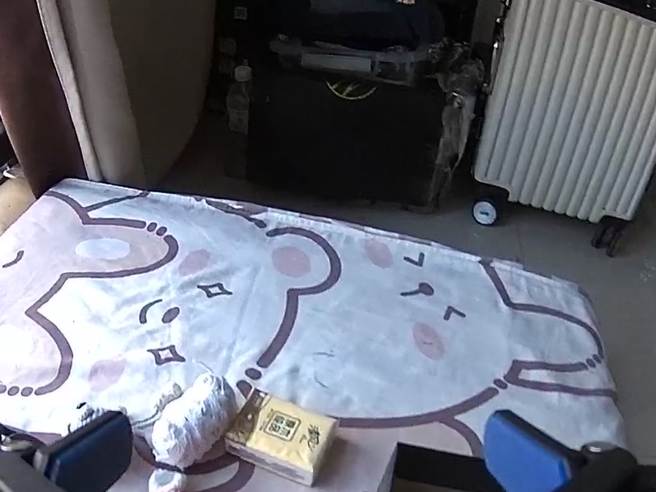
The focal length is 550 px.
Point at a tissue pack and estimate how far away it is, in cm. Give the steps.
Position in the image: (284, 436)
Opposite edges: (235, 417), (327, 455)
Size in the image = √((327 − 235)² + (455 − 417)²) = 100 px
Actual size ≈ 7.6 cm
Depth = focal length × actual size / size in the image = 550 × 7.6 / 100 = 41.8 cm
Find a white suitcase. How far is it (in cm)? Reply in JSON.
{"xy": [583, 103], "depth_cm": 84.3}
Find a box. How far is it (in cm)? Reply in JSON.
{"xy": [437, 465], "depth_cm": 35.7}
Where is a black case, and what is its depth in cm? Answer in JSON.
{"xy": [346, 125], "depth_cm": 91.8}
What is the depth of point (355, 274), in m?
0.59
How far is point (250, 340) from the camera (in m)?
0.51
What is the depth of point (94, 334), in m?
0.49
